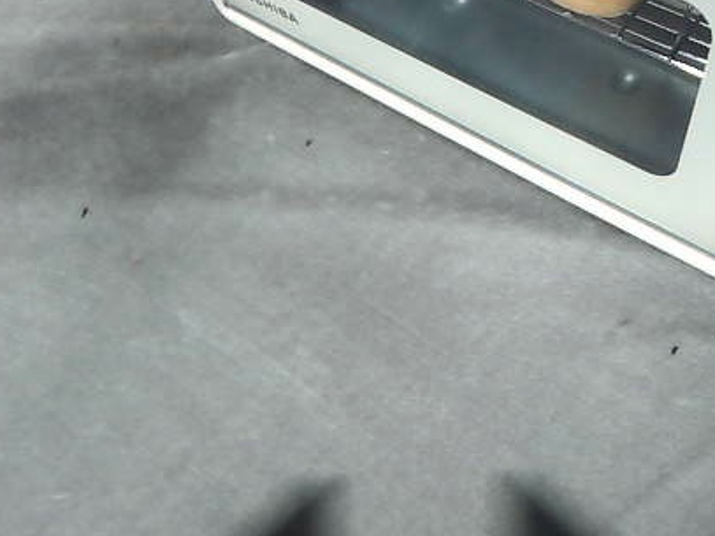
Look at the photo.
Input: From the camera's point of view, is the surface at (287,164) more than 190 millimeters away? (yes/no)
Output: yes
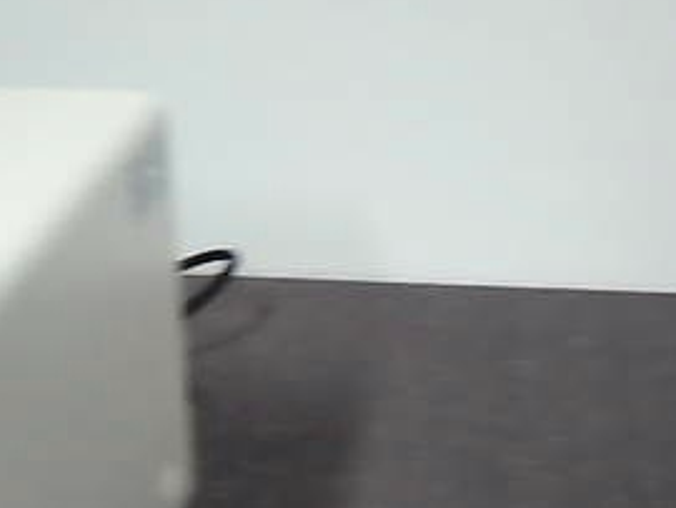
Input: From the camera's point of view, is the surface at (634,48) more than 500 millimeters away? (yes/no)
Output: yes
